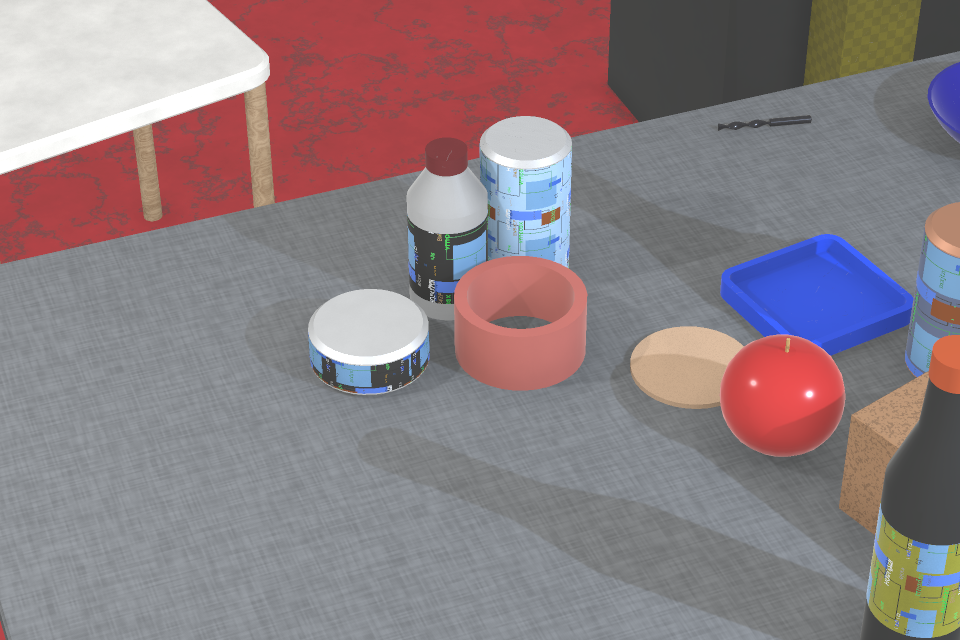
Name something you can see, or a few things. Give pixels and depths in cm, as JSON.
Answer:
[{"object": "bottle", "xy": [444, 226], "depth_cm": 149.1}]

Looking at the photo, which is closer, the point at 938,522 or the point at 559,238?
the point at 938,522

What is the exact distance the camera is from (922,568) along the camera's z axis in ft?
3.954

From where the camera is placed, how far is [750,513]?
1380 mm

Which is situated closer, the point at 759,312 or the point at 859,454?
the point at 859,454

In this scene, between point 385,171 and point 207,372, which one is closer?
point 207,372

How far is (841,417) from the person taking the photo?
1.404 metres

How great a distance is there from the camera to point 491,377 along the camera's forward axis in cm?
147.9

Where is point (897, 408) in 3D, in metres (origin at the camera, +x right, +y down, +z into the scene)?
(0.264, 0.056, 1.337)

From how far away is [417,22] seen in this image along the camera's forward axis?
3.642 metres

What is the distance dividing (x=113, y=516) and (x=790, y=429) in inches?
17.55

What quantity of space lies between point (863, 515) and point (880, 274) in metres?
0.256

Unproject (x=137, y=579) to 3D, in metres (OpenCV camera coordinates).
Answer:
(-0.216, 0.164, 1.336)

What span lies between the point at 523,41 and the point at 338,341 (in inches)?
85.97

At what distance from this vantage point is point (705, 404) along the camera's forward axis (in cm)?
146.1

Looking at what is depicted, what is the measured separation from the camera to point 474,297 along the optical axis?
1512 mm

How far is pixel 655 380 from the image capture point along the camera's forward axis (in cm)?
148.1

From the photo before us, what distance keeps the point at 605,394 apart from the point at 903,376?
212 mm
